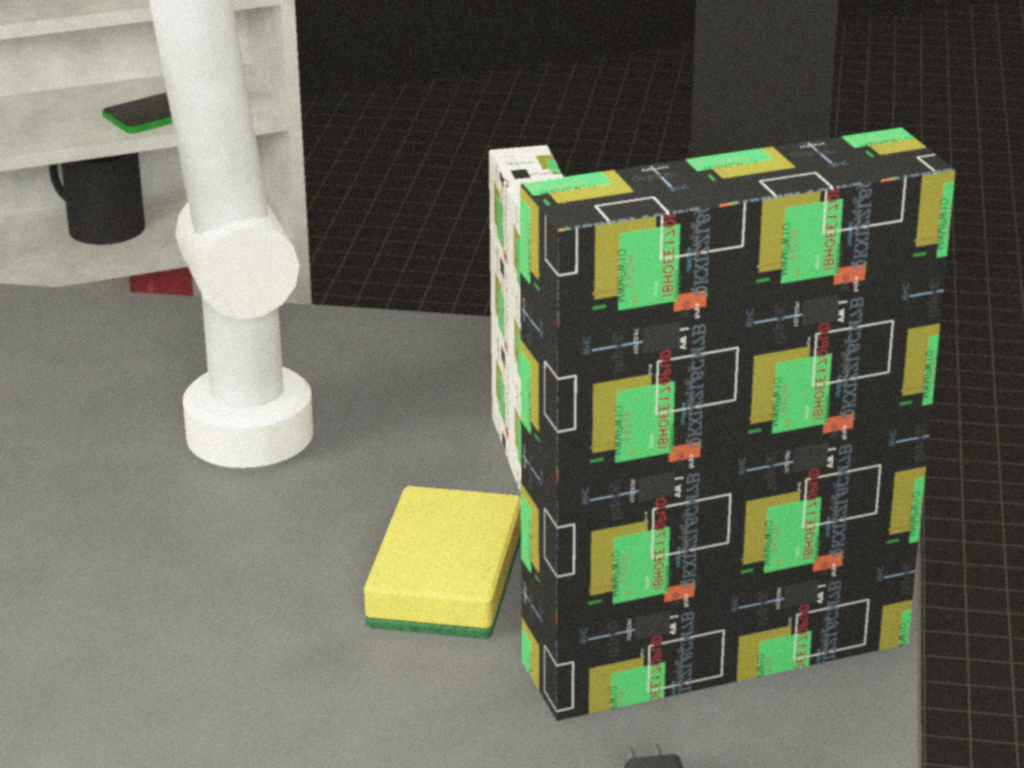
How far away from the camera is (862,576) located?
113.3 centimetres

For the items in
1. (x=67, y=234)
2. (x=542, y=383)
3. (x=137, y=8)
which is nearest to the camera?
(x=542, y=383)

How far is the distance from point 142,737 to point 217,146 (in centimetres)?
33.3

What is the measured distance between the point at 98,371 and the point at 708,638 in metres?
0.497

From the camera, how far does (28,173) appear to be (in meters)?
2.561

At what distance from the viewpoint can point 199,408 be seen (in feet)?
4.320

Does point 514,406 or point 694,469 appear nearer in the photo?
point 694,469

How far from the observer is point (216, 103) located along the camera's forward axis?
122.0cm

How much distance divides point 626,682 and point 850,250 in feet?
0.808

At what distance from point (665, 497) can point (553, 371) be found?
0.094 m

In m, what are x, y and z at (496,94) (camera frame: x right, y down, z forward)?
(-0.026, -0.480, 3.697)

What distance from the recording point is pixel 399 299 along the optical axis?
3051 millimetres

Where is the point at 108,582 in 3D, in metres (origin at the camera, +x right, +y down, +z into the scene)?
(-0.221, 0.109, 1.221)

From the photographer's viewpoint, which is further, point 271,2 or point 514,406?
point 271,2

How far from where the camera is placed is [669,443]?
3.456 feet

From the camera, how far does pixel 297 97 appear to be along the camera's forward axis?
2.439 meters

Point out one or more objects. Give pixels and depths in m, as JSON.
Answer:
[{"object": "sponge", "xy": [444, 563], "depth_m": 1.189}]

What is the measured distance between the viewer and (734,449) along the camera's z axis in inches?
42.04
